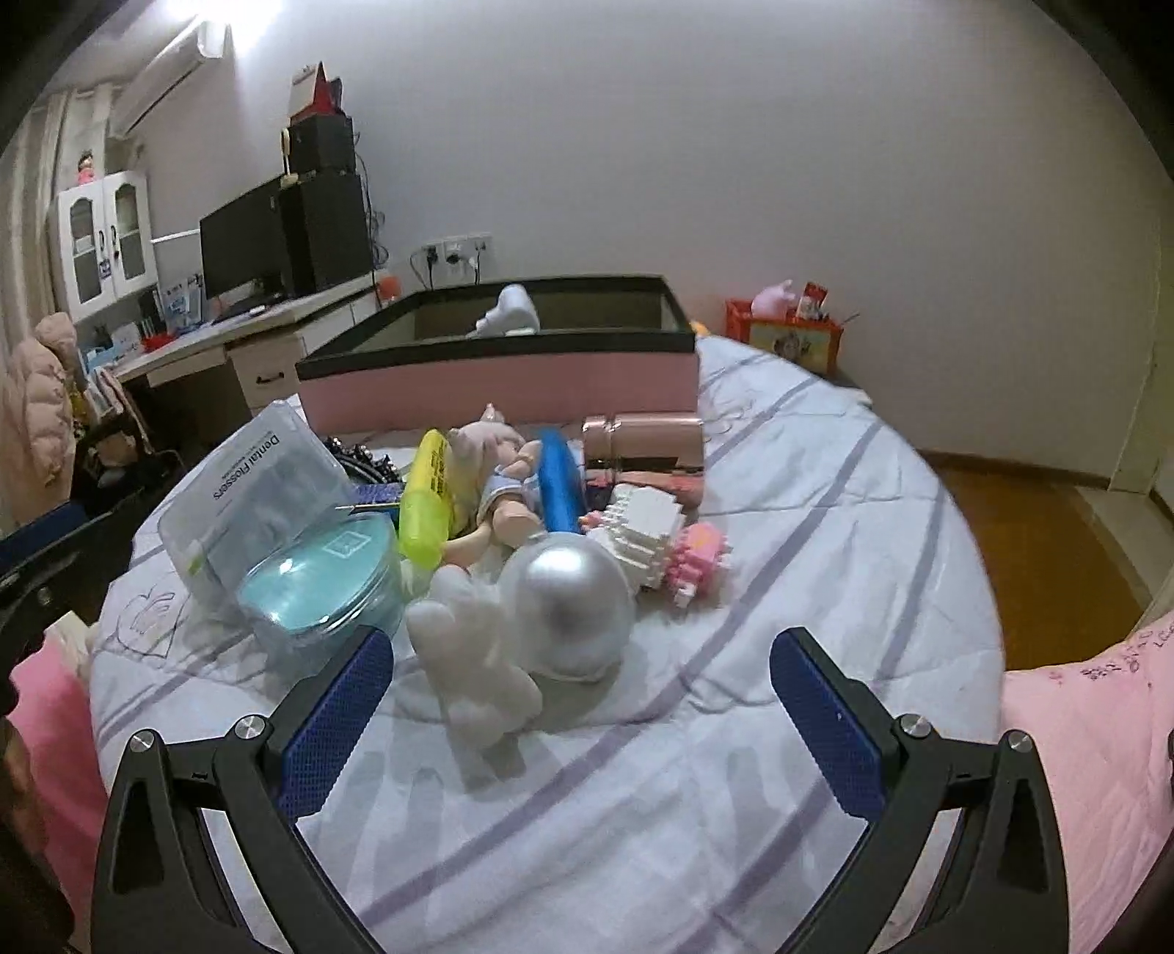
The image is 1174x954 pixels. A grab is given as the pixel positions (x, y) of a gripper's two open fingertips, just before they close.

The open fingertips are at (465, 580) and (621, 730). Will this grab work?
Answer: Yes

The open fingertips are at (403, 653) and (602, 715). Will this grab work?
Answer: Yes

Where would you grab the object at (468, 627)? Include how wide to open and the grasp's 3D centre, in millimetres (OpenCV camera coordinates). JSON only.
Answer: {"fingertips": [[390, 688], [641, 572]], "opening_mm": 90, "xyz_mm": [-17, 39, 136]}

